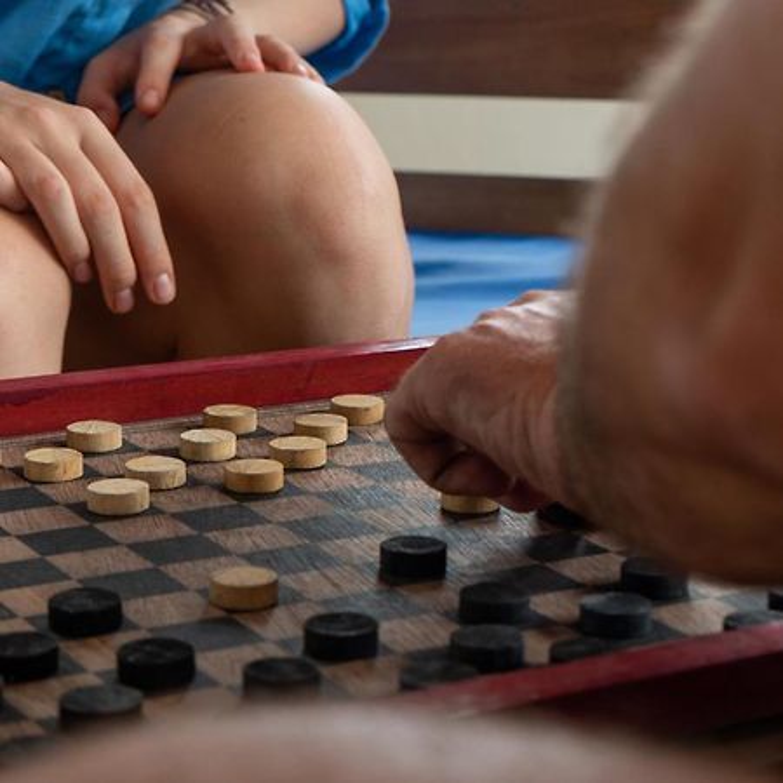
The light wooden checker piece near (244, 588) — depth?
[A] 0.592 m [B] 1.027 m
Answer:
[B]
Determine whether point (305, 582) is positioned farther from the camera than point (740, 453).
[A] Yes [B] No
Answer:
[A]
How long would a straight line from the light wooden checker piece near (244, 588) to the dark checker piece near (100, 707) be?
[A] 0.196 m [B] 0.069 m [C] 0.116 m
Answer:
[C]
